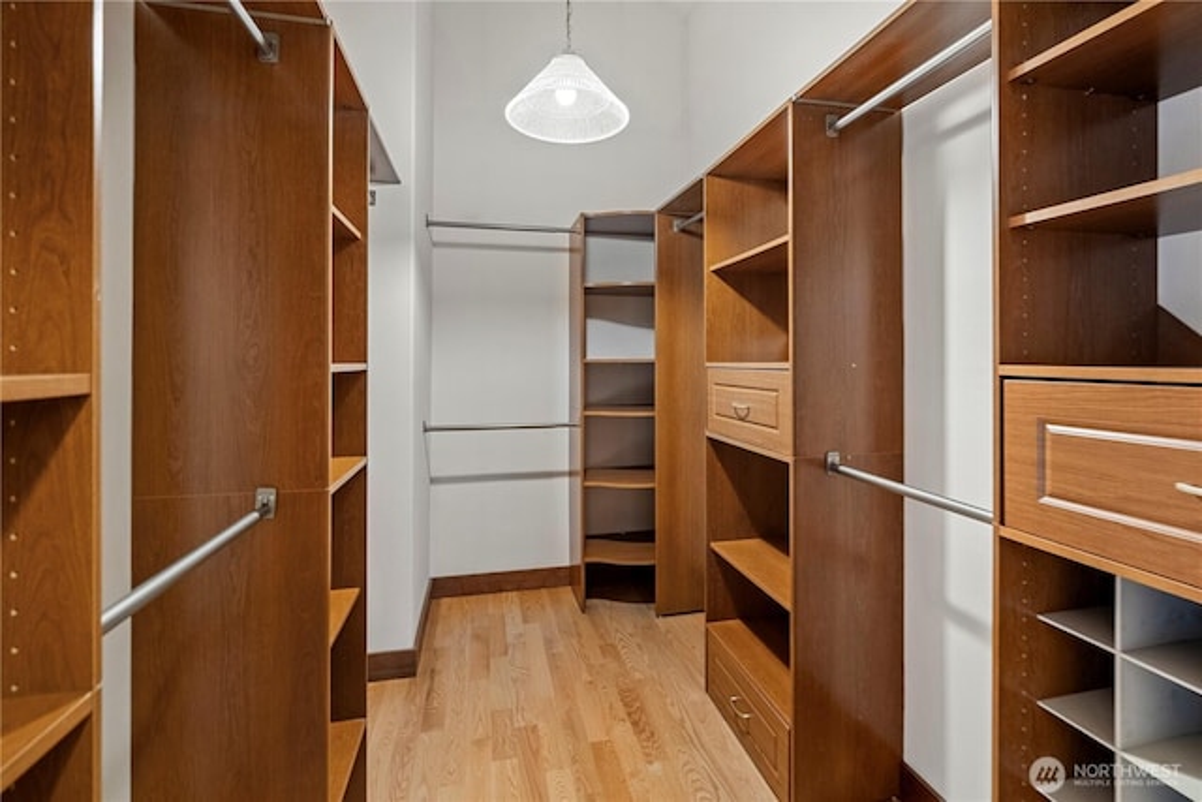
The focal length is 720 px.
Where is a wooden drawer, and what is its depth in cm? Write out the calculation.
Location: (752, 406)
Edges: (708, 376), (791, 434)
Size in pixels = sqrt((791 - 708)**2 + (434 - 376)**2) = 101 px
True size ~ 33.7 cm
Distance from the camera = focal length * true size / size in pixels = 720 * 33.7 / 101 = 240.2 cm
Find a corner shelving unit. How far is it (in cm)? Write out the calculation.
Location: (616, 404)
Edges: (616, 213), (616, 596)
Size in pixels = 596 - 213 = 383 px
True size ~ 204.3 cm
Distance from the camera = focal length * true size / size in pixels = 720 * 204.3 / 383 = 384.1 cm
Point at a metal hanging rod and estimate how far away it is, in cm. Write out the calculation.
Location: (186, 562)
Edges: (100, 628), (275, 496)
Size in pixels = sqrt((275 - 100)**2 + (628 - 496)**2) = 219 px
True size ~ 40.7 cm
Distance from the camera = focal length * true size / size in pixels = 720 * 40.7 / 219 = 133.8 cm
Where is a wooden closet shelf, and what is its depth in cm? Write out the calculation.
Location: (757, 662)
Edges: (724, 622), (791, 720)
Size in pixels = sqrt((791 - 724)**2 + (720 - 622)**2) = 119 px
True size ~ 41.4 cm
Distance from the camera = focal length * true size / size in pixels = 720 * 41.4 / 119 = 250.5 cm
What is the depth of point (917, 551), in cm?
215.4
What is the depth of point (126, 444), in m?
1.678
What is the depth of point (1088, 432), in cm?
133.6
